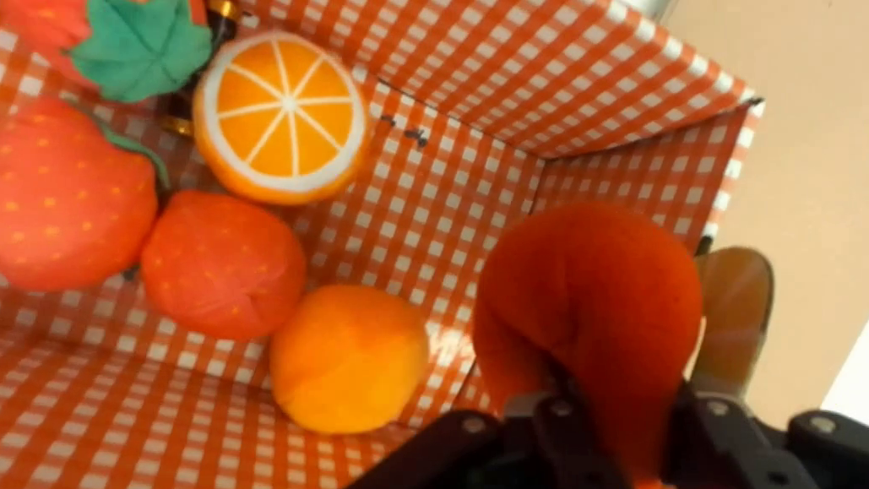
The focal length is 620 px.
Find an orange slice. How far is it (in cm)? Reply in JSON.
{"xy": [281, 117], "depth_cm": 20.5}
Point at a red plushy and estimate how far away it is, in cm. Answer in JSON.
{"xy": [594, 289], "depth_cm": 13.6}
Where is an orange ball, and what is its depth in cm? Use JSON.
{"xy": [349, 357], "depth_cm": 22.1}
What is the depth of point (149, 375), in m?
0.224
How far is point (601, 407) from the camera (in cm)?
13.3
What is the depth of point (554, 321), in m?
0.141
